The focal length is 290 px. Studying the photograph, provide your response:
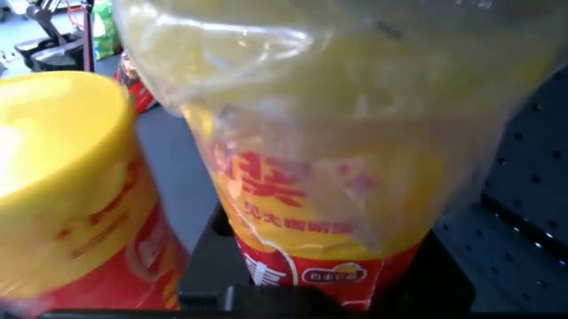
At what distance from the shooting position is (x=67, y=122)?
114 mm

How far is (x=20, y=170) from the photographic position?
0.100 m

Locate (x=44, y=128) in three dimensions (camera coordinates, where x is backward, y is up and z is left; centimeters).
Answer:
(-11.1, 1.1, 9.3)

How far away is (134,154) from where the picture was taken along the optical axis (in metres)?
0.129

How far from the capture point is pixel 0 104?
0.381 ft

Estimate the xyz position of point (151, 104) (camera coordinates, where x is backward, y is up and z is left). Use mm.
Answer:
(-475, 89, 218)

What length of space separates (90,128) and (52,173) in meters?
0.022

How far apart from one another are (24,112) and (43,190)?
39mm

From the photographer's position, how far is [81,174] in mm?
106

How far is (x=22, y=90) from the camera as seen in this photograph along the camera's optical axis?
122 mm

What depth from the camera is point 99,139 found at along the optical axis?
0.365 ft

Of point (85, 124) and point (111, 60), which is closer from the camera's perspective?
point (85, 124)

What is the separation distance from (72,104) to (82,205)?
0.044 metres

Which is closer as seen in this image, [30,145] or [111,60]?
[30,145]

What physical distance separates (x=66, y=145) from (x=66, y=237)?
39mm

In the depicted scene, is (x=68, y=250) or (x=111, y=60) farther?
(x=111, y=60)

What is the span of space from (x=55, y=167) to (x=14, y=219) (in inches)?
0.86

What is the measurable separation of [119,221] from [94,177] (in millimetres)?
30

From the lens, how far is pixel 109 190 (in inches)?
4.73

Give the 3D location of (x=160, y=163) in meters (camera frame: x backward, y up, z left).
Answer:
(-0.370, -0.007, 0.158)

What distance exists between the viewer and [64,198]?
105 millimetres
